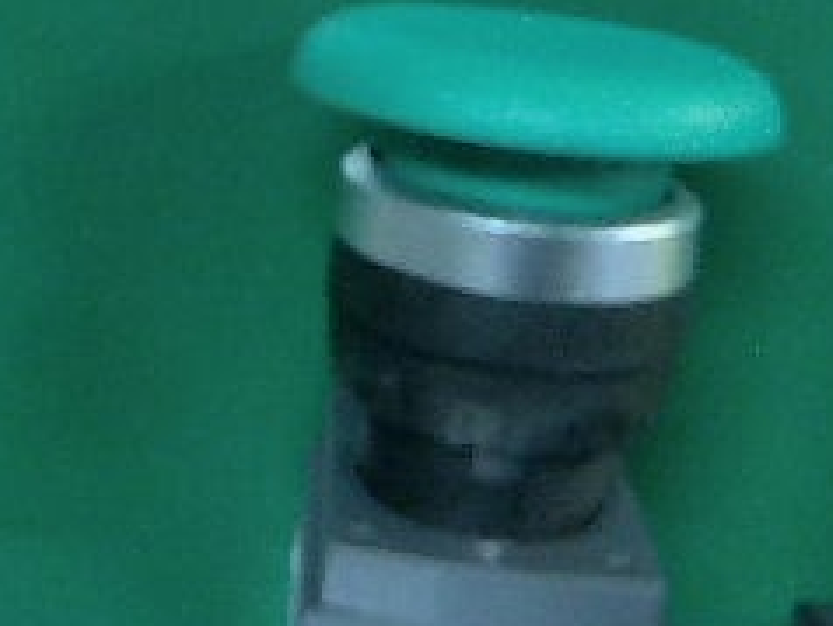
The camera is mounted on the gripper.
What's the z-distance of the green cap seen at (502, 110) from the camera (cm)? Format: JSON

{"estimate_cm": 13.3}

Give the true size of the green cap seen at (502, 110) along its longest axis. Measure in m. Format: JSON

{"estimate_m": 0.042}

